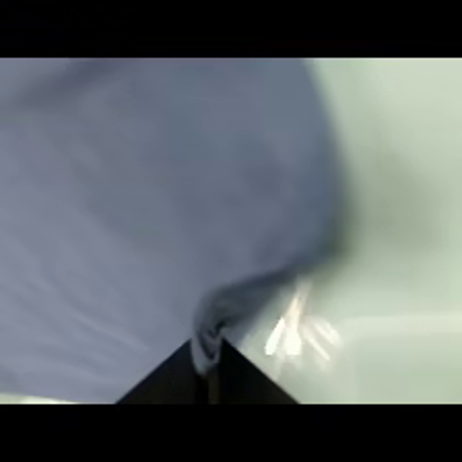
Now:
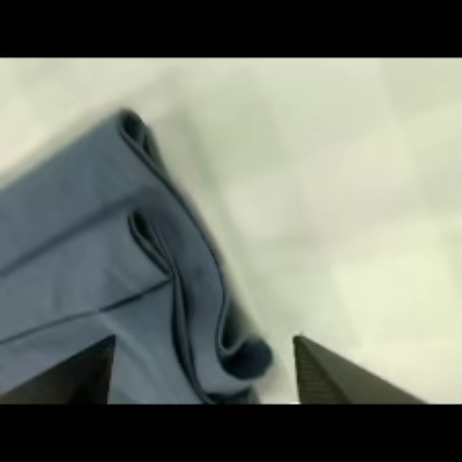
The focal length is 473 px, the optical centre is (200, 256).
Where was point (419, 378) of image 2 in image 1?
out of view
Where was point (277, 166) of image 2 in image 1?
out of view
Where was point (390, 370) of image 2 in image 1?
out of view
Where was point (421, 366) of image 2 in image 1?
out of view
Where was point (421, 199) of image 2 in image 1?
out of view
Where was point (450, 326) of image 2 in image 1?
out of view
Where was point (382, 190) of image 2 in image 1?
out of view
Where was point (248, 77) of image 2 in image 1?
out of view
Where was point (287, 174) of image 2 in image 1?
out of view
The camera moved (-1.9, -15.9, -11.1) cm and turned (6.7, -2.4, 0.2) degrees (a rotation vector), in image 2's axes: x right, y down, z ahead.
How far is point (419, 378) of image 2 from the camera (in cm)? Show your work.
Match in image 1: out of view, so can't triangulate
Depth by eye: about 22.4 cm
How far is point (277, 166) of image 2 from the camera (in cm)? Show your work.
Match in image 1: out of view, so can't triangulate
Depth by eye: about 22.0 cm
